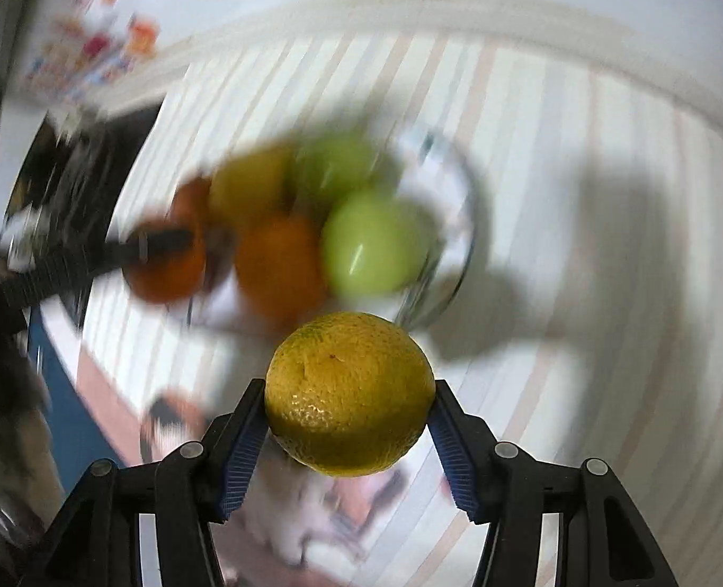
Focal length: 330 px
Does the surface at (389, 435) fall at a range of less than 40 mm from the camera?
No.
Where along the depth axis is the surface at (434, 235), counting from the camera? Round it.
Maybe 19 cm.
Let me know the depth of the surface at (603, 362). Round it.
Maybe 16 cm.
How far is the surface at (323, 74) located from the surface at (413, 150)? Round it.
Approximately 15 cm.
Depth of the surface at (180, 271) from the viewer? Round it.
Close to 16 cm.
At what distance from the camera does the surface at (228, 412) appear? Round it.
About 24 cm from the camera.
